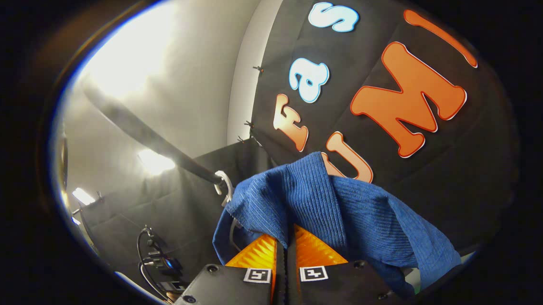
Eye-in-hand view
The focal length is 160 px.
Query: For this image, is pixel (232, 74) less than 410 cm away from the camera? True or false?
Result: True
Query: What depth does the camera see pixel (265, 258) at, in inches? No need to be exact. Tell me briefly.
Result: Pixel (265, 258) sits 3 in from the camera.
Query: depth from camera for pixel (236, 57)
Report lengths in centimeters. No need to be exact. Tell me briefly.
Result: Pixel (236, 57) lies at roughly 149 cm from the camera.
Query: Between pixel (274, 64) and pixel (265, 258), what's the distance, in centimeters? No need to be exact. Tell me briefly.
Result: The actual distance between pixel (274, 64) and pixel (265, 258) is close to 99 cm.
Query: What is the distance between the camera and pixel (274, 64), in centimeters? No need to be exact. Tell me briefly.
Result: From the lens, pixel (274, 64) is about 79 cm away.
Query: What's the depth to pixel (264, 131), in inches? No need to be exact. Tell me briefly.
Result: Relative to the camera, pixel (264, 131) sits at a depth of 43 in.
